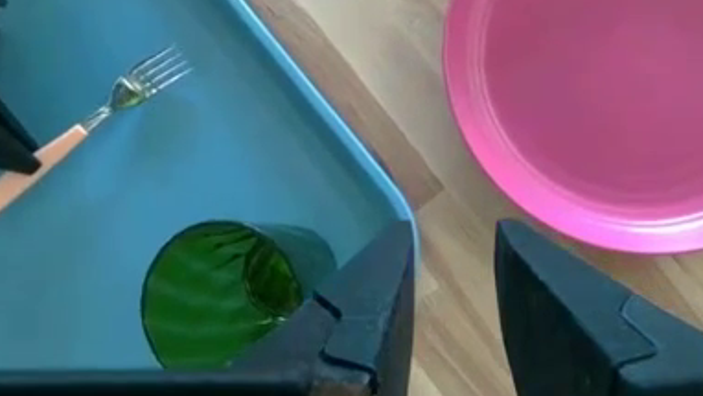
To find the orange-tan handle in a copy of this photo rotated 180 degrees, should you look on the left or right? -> right
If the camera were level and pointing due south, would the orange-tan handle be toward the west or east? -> east
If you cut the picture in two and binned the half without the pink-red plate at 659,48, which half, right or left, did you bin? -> left
